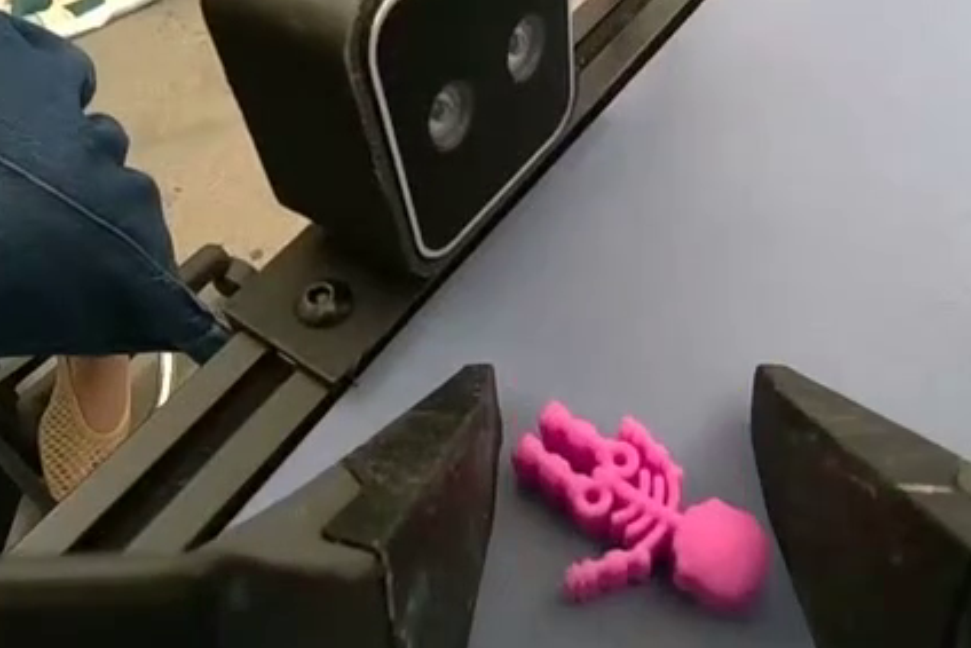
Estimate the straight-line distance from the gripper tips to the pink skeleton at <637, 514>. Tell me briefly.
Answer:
1.9 cm in a straight line.
